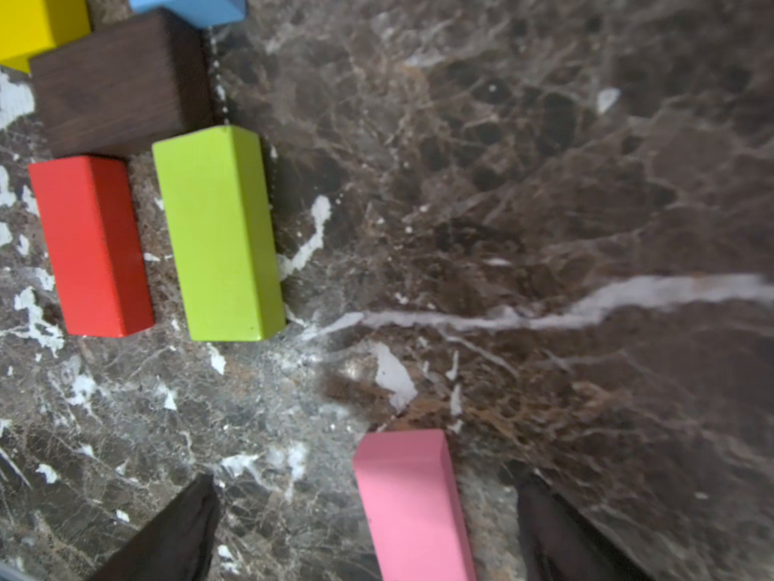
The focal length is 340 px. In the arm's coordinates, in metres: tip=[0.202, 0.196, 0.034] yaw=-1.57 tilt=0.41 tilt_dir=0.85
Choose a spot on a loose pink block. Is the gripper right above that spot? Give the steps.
Loose pink block: at (408, 511)
Spot straight below the gripper: (378, 469)
Offset right in the picture: about 0.010 m
Offset up in the picture: about -0.013 m
Picture right, in the arm's axes = (cos(yaw), sin(yaw)) = (cos(-1.57), sin(-1.57)) = (0.001, -1.000)
Picture up, in the arm's axes = (-sin(yaw), cos(yaw)) = (1.000, 0.001)
Move = offset right * picture right + offset up * picture up = 0.010 * (0.001, -1.000) + (-0.013) * (1.000, 0.001) = (-0.013, -0.010) m
New position = tip + move = (0.202, 0.196) + (-0.013, -0.010) = (0.189, 0.186) m
Distance to move = sqrt((-0.013)^2 + (-0.010)^2) = 0.016 m
Lined up (within 0.02 m)? 0.016 < 0.02, so yes
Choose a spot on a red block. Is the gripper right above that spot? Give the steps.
Red block: at (89, 244)
Spot straight below the gripper: (378, 469)
Offset right in the picture: about -0.107 m
Offset up in the picture: about 0.063 m
Picture right, in the arm's axes = (cos(yaw), sin(yaw)) = (cos(-1.57), sin(-1.57)) = (0.001, -1.000)
Picture up, in the arm's axes = (-sin(yaw), cos(yaw)) = (1.000, 0.001)
Move = offset right * picture right + offset up * picture up = -0.107 * (0.001, -1.000) + 0.063 * (1.000, 0.001) = (0.063, 0.107) m
New position = tip + move = (0.202, 0.196) + (0.063, 0.107) = (0.265, 0.303) m
Distance to move = sqrt(0.063^2 + 0.107^2) = 0.124 m
Lined up (within 0.02 m)? 0.124 >= 0.02, so no
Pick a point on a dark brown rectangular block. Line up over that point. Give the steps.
Dark brown rectangular block: at (121, 83)
Spot straight below the gripper: (378, 469)
Offset right in the picture: about -0.080 m
Offset up in the picture: about 0.109 m
Picture right, in the arm's axes = (cos(yaw), sin(yaw)) = (cos(-1.57), sin(-1.57)) = (0.001, -1.000)
Picture up, in the arm's axes = (-sin(yaw), cos(yaw)) = (1.000, 0.001)
Move = offset right * picture right + offset up * picture up = -0.080 * (0.001, -1.000) + 0.109 * (1.000, 0.001) = (0.109, 0.080) m
New position = tip + move = (0.202, 0.196) + (0.109, 0.080) = (0.311, 0.276) m
Distance to move = sqrt(0.109^2 + 0.080^2) = 0.135 m
Already lined up (within 0.02 m)? 0.135 >= 0.02, so no
